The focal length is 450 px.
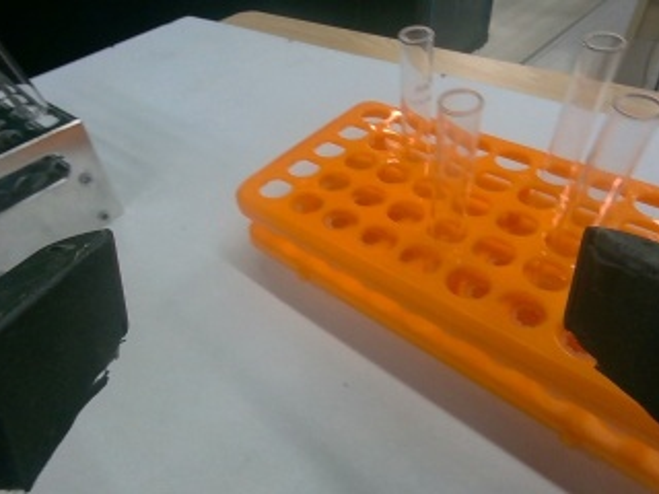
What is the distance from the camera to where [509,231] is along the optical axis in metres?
0.21

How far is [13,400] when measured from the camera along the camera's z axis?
57 mm

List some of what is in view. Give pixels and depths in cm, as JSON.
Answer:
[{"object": "orange rack", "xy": [410, 241], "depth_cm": 20.2}]

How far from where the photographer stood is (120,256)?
281 millimetres

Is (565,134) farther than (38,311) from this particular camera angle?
Yes

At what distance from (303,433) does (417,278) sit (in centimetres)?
8.2

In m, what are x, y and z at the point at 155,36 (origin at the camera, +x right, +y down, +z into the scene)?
(-0.226, -0.274, 0.570)

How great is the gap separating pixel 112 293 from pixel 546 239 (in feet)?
0.59

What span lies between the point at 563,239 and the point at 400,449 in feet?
0.37

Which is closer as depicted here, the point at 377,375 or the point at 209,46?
the point at 377,375

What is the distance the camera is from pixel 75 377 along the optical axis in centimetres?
6.9

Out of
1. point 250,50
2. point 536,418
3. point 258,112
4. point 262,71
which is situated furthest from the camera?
point 250,50

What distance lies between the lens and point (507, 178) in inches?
9.09

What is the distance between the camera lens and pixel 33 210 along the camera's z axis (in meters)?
0.26

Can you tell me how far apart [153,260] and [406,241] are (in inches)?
6.42

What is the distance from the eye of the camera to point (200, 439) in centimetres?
19.3

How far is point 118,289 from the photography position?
3.22 inches

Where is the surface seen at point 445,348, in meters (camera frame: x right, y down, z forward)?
(0.049, 0.043, 0.191)
